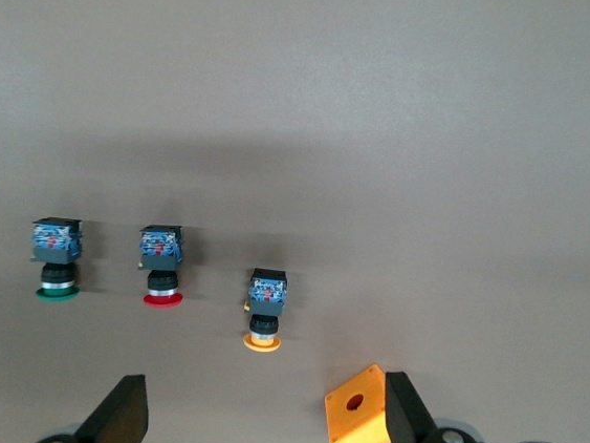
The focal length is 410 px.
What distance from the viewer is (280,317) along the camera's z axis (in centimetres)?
43.6

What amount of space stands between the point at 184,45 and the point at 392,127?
206 mm

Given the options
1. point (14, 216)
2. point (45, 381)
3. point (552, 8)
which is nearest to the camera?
point (552, 8)

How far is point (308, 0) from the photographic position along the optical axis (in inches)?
14.26

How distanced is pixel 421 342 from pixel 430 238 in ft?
0.390

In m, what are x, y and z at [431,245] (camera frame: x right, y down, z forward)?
(0.140, 0.024, 0.416)

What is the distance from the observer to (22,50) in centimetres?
37.2

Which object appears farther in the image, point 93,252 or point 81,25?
point 93,252

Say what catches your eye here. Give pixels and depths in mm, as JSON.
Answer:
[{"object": "button", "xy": [265, 312], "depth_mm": 401}]

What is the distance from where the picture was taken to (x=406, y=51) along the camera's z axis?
14.65 inches

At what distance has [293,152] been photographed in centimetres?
39.4

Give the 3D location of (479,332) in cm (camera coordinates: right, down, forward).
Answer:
(20.2, 12.1, 43.9)

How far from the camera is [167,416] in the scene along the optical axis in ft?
1.530

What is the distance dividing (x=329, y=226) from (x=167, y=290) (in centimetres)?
17.4

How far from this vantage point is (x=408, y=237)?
0.414 meters

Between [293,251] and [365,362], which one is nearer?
[293,251]

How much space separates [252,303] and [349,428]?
154 millimetres

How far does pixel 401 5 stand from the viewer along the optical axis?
0.363 metres
